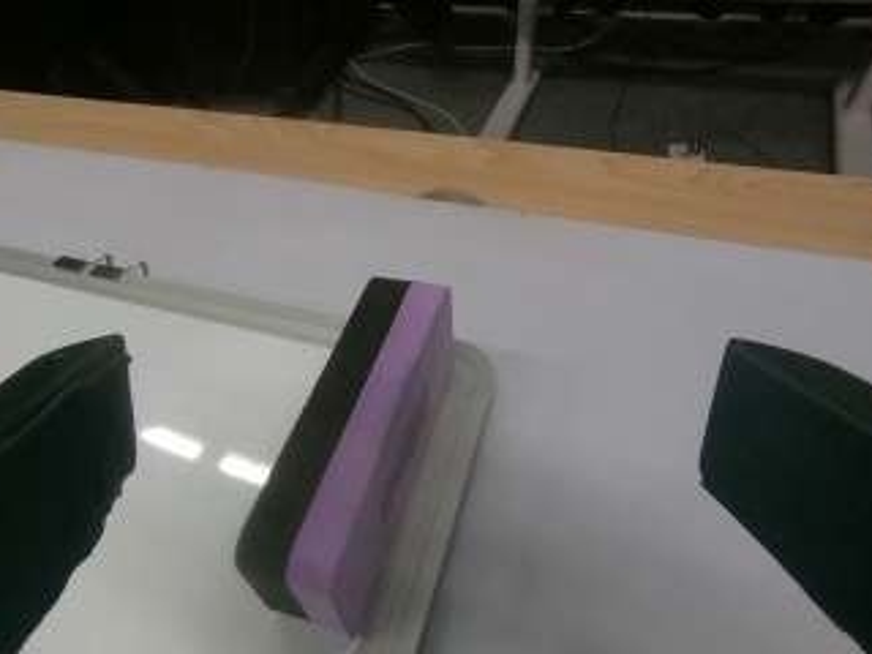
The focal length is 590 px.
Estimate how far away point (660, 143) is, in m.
1.43
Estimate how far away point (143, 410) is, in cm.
24.6
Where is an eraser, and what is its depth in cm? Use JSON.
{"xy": [358, 456], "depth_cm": 16.2}
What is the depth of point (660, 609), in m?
0.18
